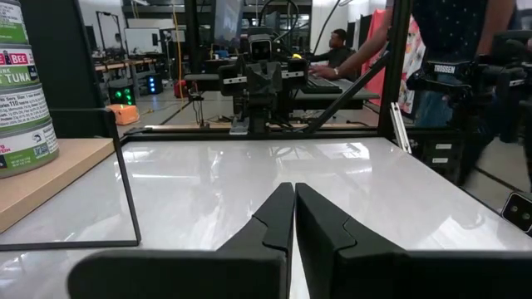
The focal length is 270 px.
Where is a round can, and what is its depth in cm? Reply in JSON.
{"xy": [28, 145], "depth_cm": 21.7}
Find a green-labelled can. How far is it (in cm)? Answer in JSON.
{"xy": [19, 75], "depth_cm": 20.9}
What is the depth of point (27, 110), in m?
0.215
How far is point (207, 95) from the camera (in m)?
1.207
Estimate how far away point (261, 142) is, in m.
0.716
